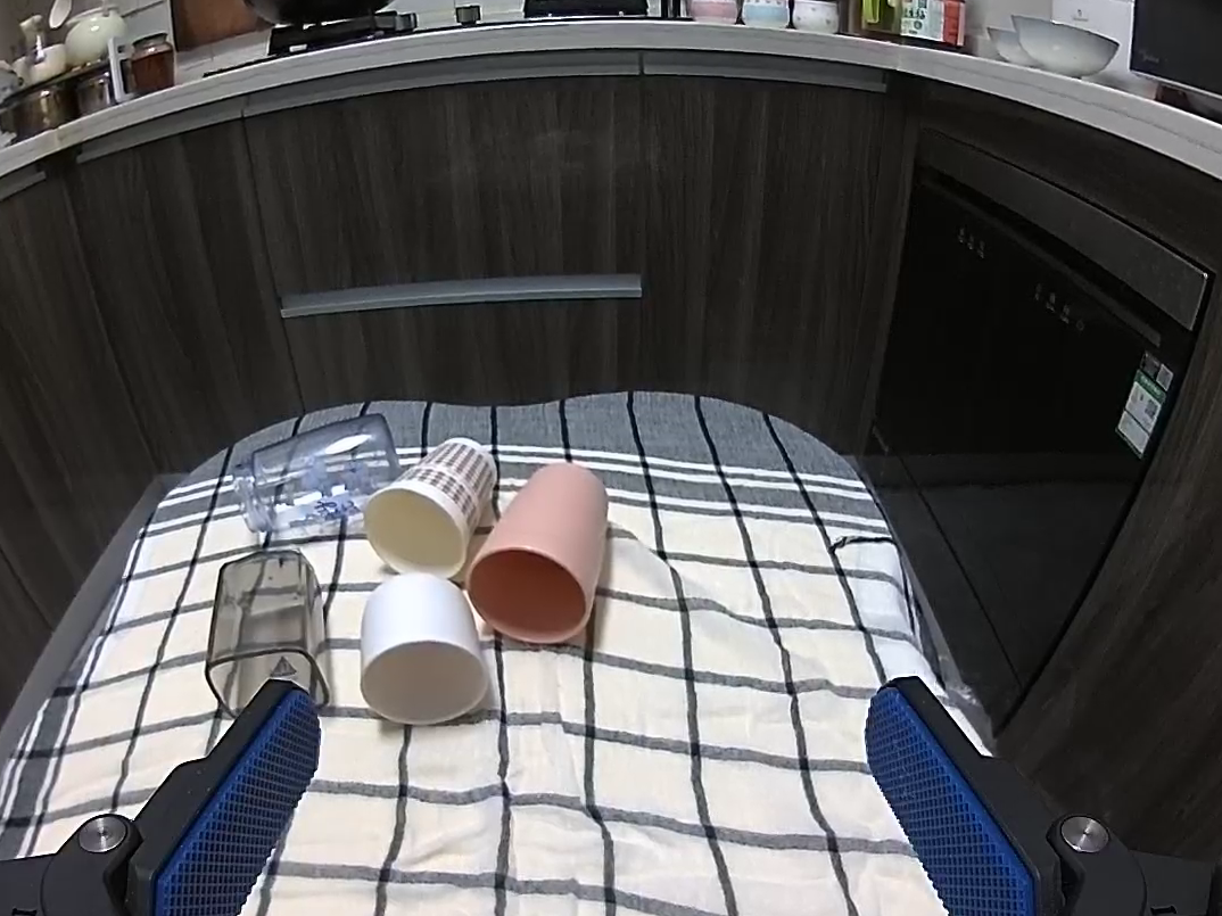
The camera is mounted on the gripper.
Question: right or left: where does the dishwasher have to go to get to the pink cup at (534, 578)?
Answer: Left

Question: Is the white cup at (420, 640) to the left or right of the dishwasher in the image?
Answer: Left

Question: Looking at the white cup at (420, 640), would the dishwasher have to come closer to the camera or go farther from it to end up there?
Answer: Closer

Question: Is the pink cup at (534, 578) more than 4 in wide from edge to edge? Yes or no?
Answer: No

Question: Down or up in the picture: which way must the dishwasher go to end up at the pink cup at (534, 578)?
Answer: Down

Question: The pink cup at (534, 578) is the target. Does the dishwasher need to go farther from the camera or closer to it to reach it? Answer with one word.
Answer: Closer

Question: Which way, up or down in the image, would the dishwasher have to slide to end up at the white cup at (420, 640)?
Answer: Down

